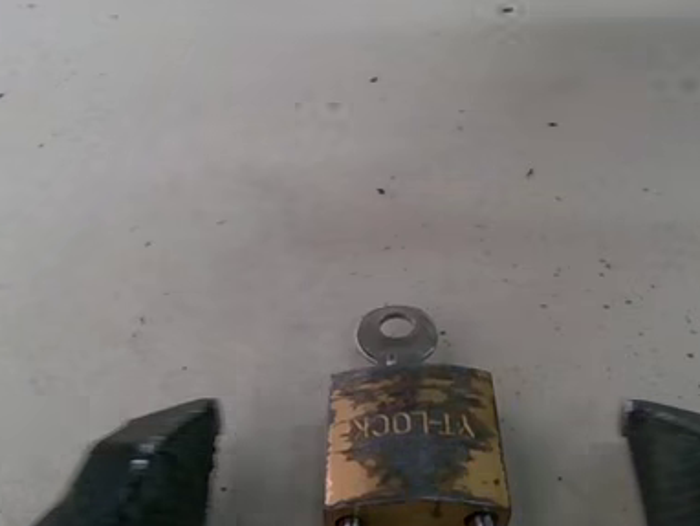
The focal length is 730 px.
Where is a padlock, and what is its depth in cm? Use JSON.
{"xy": [416, 475], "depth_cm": 9.0}
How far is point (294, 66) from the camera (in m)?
0.18
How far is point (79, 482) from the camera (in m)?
0.08
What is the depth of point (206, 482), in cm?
9.9
